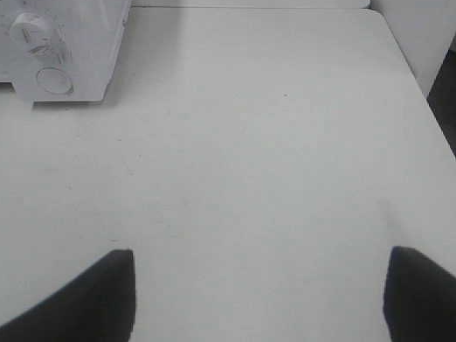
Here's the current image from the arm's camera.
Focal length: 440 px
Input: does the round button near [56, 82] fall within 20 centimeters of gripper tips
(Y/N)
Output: N
